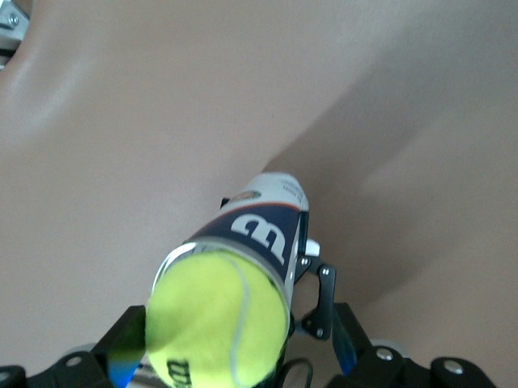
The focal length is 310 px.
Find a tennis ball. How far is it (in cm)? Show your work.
Location: (216, 318)
Edge pixels: (146, 319), (286, 319)
Size in pixels = 286 - 146 = 140 px
Actual size ≈ 6.1 cm
Depth = focal length × actual size / size in pixels = 310 × 6.1 / 140 = 13.5 cm
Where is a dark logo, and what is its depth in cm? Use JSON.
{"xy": [176, 368], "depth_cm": 12.3}
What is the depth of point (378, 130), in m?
0.316
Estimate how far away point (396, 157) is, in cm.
32.1
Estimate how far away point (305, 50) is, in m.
0.307
